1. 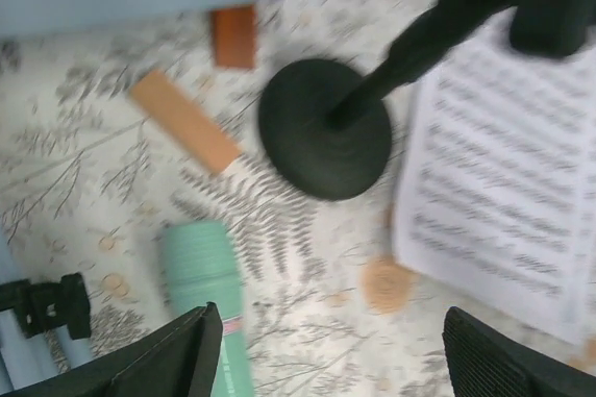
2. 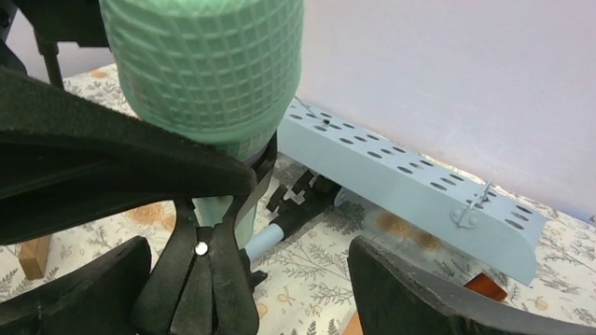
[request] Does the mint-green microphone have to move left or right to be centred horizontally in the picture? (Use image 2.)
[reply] Right
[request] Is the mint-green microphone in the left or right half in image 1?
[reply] Left
